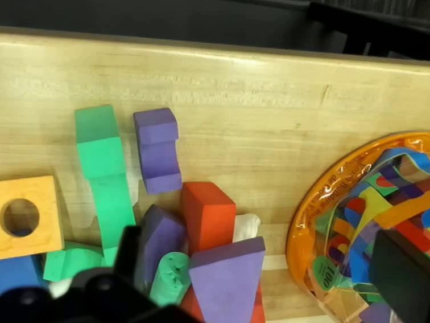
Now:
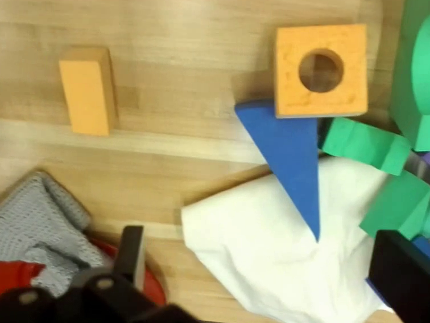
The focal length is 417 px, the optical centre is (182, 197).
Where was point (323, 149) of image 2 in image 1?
[44, 277]
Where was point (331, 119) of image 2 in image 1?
[46, 251]
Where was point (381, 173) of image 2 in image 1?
hidden
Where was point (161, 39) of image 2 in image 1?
out of view
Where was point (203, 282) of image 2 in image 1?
out of view
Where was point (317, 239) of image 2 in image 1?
out of view
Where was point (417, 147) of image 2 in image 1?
hidden
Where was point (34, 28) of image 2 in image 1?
out of view
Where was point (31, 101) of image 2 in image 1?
out of view
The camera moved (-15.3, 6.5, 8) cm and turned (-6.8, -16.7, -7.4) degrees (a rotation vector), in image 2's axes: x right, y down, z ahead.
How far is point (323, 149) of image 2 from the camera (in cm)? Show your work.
Same point in image 1: (44, 277)
Lens distortion: small
Without the rotation = (44, 277) rotated by (6.8, 16.7, 7.4) degrees = (166, 214)
Parallax in x = 166 - 323 = -157 px
Pixels from centre = 166 - 182 = -16 px
Depth = (focal length × move right - pixels from centre × move ahead) / parallax = (417 × (-15.3) - (-16) × 8) / (-157) = (-6380.1 - (-128)) / (-157) = -6252.1 / (-157) = 39.8 cm
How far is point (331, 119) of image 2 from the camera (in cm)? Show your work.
Same point in image 1: (46, 251)
Lens distortion: small
Without the rotation = (46, 251) rotated by (6.8, 16.7, 7.4) degrees = (170, 190)
Parallax in x = 170 - 331 = -161 px
Pixels from centre = 170 - 182 = -12 px
Depth = (focal length × move right - pixels from centre × move ahead) / parallax = (417 × (-15.3) - (-12) × 8) / (-161) = (-6380.1 - (-96)) / (-161) = -6284.1 / (-161) = 39.0 cm
